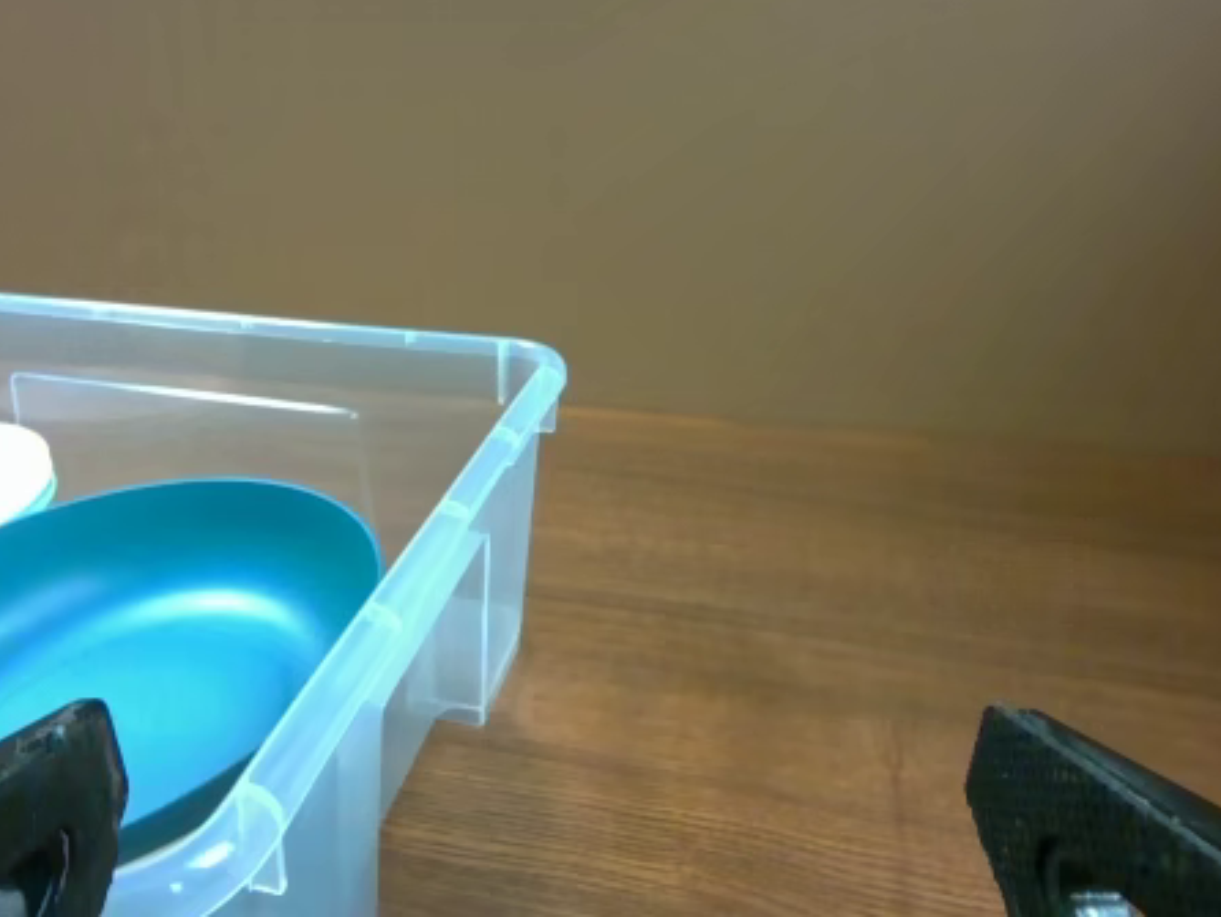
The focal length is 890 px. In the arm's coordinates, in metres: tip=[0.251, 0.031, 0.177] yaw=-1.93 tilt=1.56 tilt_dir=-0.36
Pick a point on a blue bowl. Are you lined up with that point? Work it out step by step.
Blue bowl: at (160, 600)
Where the gripper would land, going straight down: below the picture
Error right in the picture ≈ -0.173 m
Error up in the picture ≈ 0.234 m
Picture right, in the arm's axes = (cos(yaw), sin(yaw)) = (cos(-1.93), sin(-1.93)) = (-0.352, -0.936)
Picture up, in the arm's axes = (-sin(yaw), cos(yaw)) = (0.936, -0.352)
Move = error right × picture right + error up × picture up = -0.173 × (-0.352, -0.936) + 0.234 × (0.936, -0.352) = (0.280, 0.080) m
Goal = tip + move = (0.251, 0.031) + (0.280, 0.080) = (0.531, 0.111) m
Distance to move = √(0.280² + 0.080²) = 0.291 m
Lined up (within 0.02 m)? 0.291 ≥ 0.02, so no
